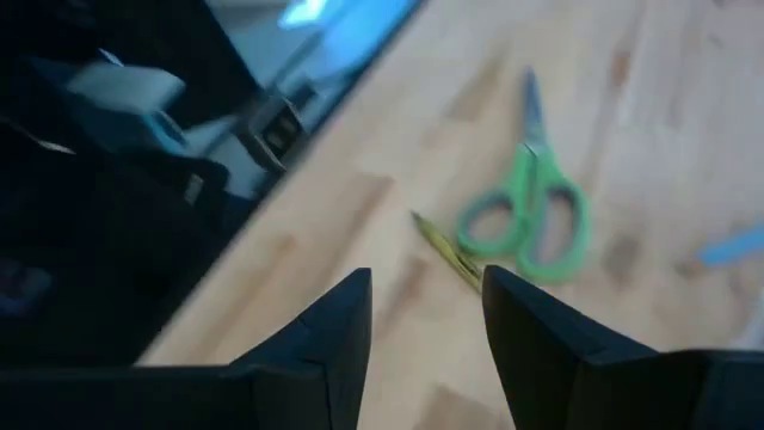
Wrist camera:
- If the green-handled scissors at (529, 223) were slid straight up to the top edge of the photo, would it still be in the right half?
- yes
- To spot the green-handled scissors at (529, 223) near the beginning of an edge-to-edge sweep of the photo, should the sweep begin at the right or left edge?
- right
